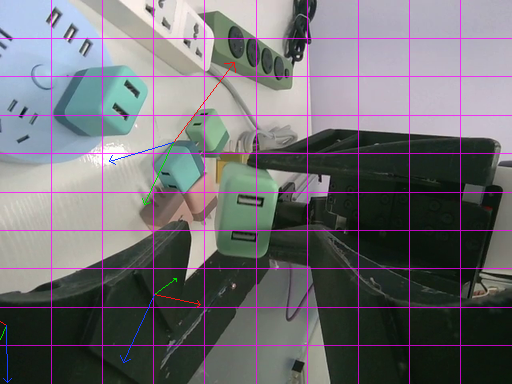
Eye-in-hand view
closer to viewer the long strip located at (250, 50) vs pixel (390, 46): The long strip located at (250, 50).
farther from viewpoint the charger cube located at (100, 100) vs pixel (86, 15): Pixel (86, 15).
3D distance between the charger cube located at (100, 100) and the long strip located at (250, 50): 0.281 m.
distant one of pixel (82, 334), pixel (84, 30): Pixel (84, 30).
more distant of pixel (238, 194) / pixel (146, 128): Pixel (146, 128).
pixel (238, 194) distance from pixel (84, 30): 0.171 m.
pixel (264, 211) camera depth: 0.151 m.
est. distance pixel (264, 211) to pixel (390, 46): 0.676 m.
